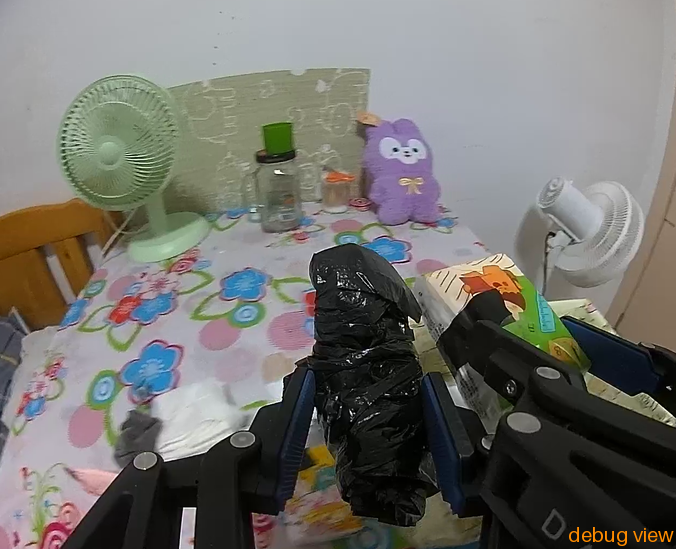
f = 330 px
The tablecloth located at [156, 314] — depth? 40.4 centimetres
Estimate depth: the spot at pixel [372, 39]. 53.4 centimetres
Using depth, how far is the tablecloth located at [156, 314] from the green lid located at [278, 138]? 32.6 centimetres
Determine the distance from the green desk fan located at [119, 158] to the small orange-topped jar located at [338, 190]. 38.5 centimetres
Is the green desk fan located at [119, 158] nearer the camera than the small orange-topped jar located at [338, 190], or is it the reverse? the green desk fan
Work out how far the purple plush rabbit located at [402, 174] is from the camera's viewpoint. 57.3 centimetres
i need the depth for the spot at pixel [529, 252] 87.3 centimetres
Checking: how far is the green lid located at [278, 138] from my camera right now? 50.3 centimetres
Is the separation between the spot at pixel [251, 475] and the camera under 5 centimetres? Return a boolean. false
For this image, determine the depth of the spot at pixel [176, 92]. 53.4 centimetres
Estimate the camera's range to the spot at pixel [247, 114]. 58.8 centimetres
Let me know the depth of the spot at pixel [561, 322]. 12.0 centimetres
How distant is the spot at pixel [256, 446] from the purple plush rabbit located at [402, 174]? 56.6 centimetres
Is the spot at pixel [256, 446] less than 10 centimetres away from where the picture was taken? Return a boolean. true
